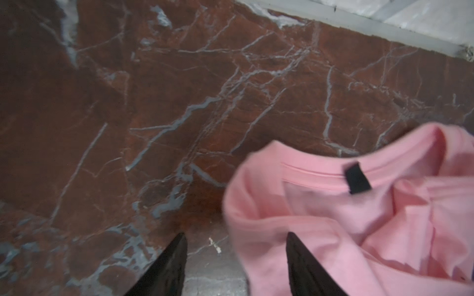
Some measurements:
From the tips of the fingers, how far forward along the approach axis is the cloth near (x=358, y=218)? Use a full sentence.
The forward distance from the fingertips along the gripper's pointing direction to the cloth near (x=358, y=218) is 2.4 centimetres.
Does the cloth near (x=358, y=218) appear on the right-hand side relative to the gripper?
yes
